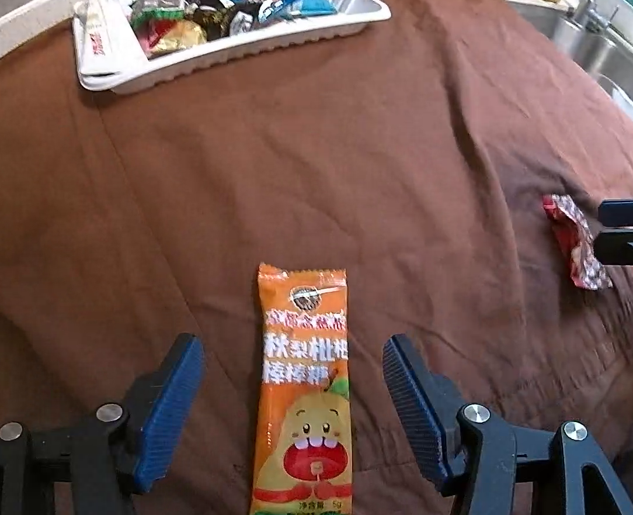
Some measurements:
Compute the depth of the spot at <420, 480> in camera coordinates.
I'd estimate 14.0 centimetres.

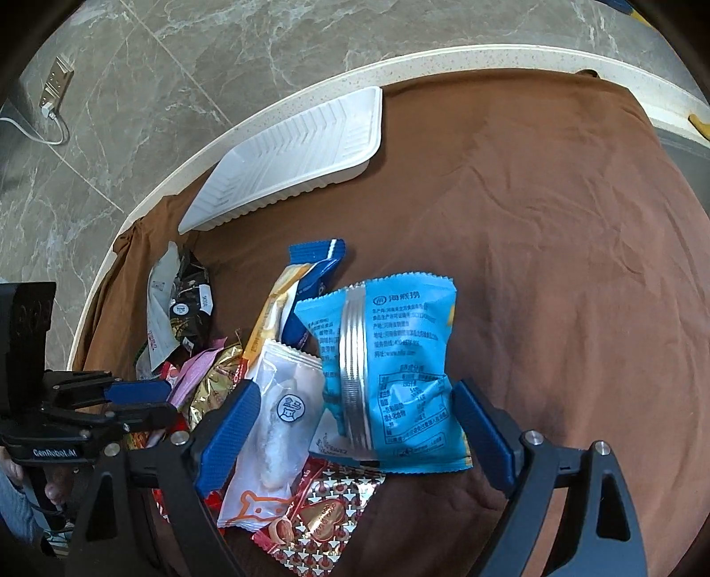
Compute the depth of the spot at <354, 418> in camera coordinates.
I'd estimate 10.3 centimetres.

